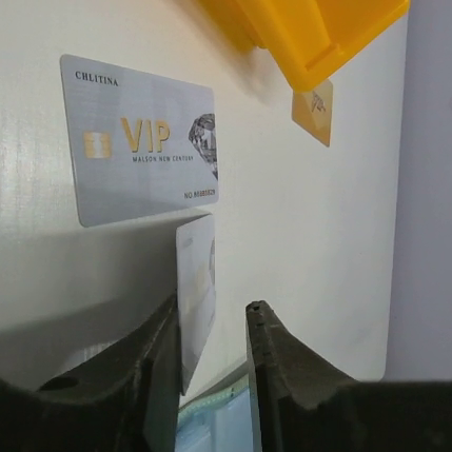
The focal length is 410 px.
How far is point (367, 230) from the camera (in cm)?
50.4
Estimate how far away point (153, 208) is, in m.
0.17
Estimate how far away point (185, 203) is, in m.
0.18
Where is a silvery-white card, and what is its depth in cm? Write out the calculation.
Pixel: (141, 129)
Edges: (135, 71), (152, 214)
Apparent size = sqrt((152 - 135)^2 + (214 - 71)^2) = 144 px
Physical size: about 5.4 cm
Distance = focal length * physical size / apparent size = 410 * 5.4 / 144 = 15.4 cm
